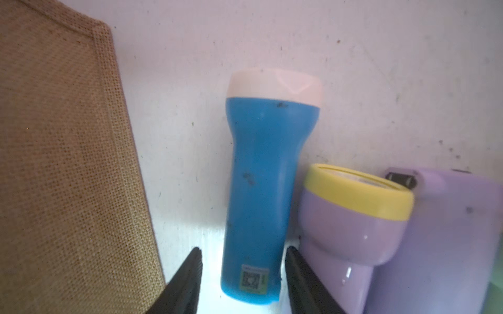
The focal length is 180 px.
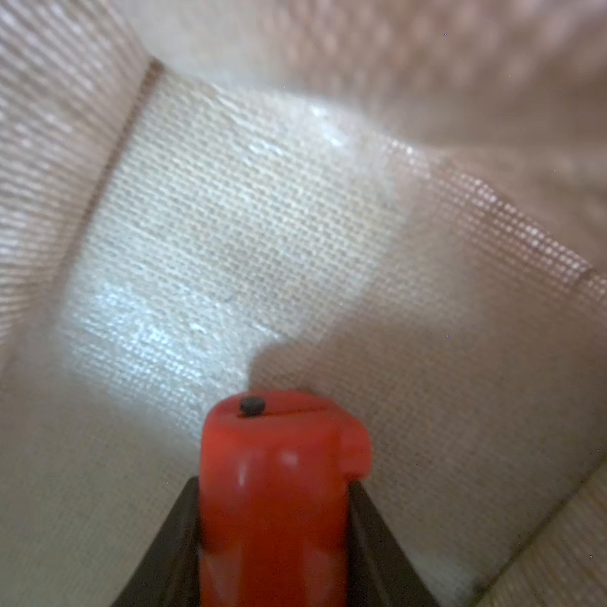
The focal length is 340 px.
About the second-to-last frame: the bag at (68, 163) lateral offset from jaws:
left: 0.114 m
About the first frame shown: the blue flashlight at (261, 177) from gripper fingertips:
0.043 m
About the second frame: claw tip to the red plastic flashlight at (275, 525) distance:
0.028 m
